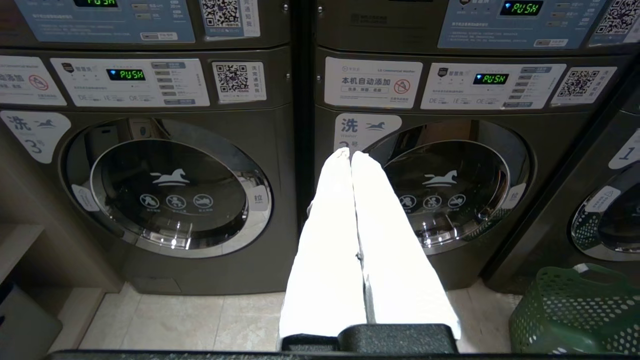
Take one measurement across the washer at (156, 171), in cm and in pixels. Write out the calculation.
Actual span ≈ 63.3 cm
Opposite edges: (42, 173), (293, 170)
Span in pixels = sqrt((293 - 42)^2 + (173 - 170)^2) = 251 px
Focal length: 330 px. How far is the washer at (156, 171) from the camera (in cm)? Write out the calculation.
Distance from the camera = focal length * actual span / span in pixels = 330 * 63.3 / 251 = 83.2 cm
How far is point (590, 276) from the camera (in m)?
1.054
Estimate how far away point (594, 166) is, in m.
0.850
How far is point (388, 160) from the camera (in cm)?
82.3
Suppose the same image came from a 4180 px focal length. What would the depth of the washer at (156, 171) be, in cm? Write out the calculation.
Distance from the camera = focal length * actual span / span in pixels = 4180 * 63.3 / 251 = 1054.2 cm
